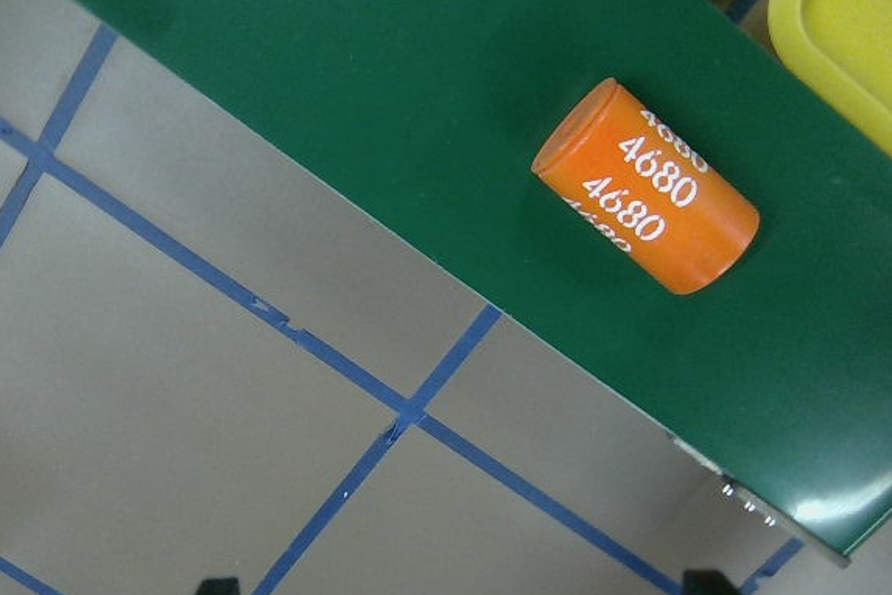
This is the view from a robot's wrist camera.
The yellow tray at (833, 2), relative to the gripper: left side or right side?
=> Right, as far as I can tell.
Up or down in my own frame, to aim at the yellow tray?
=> I'd say up.
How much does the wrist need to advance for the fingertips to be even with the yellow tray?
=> 20.6 cm or so.
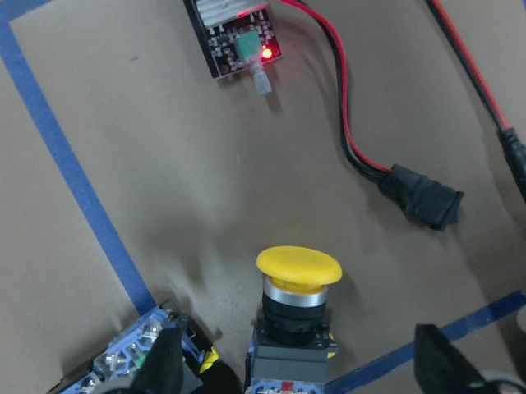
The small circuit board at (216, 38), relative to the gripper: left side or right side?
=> Left, as far as I can tell.
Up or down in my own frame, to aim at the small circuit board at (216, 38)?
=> I'd say up.
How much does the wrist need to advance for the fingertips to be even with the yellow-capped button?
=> 0.6 cm or so.
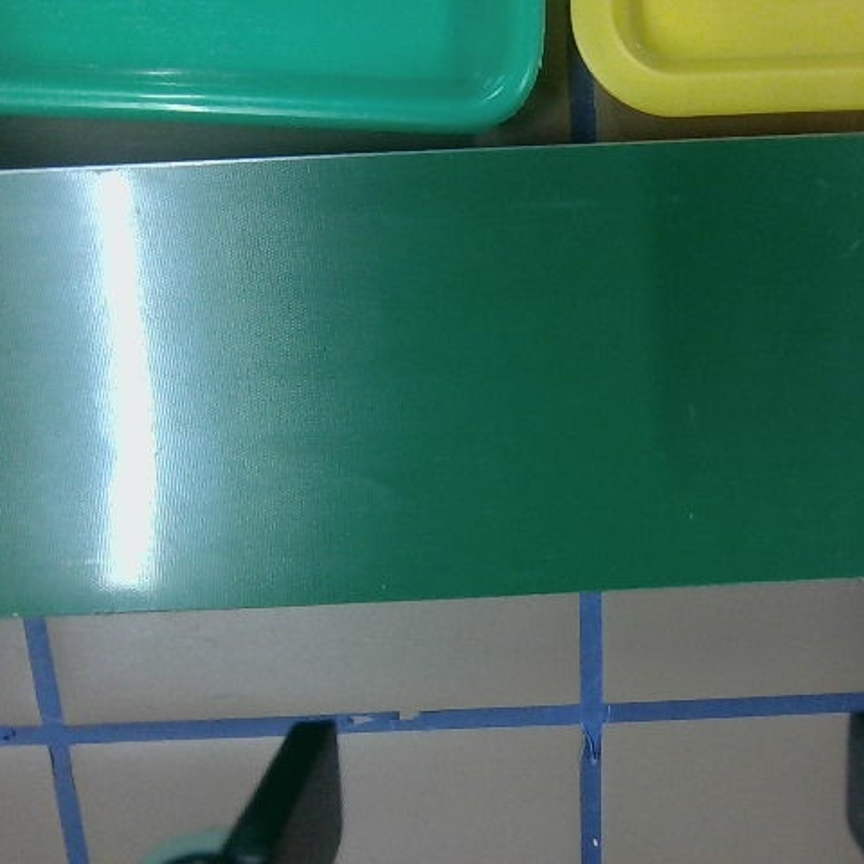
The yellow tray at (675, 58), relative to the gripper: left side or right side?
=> Right, as far as I can tell.
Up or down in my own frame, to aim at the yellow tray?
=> I'd say up.
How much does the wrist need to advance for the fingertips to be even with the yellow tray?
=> 17.6 cm or so.
